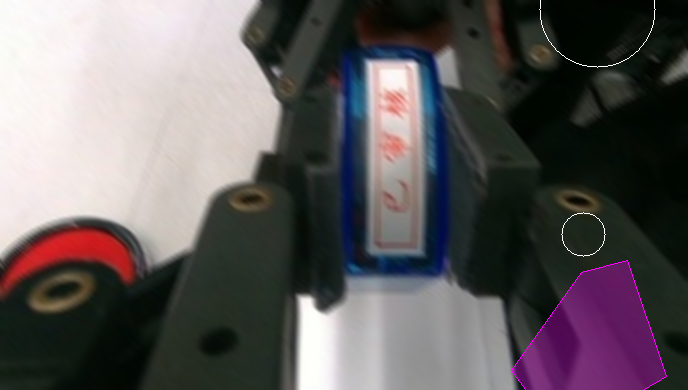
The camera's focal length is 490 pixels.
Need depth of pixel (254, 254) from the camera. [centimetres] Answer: 6.8
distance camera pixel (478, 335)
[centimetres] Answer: 24.5
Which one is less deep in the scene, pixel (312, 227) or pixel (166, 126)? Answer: pixel (312, 227)
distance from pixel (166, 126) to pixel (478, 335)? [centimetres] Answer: 21.4
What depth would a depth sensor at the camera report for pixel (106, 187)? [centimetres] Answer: 26.8
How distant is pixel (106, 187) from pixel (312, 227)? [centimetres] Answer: 22.1
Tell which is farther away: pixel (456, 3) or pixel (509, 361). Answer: pixel (509, 361)
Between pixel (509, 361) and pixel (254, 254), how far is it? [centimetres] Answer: 20.8
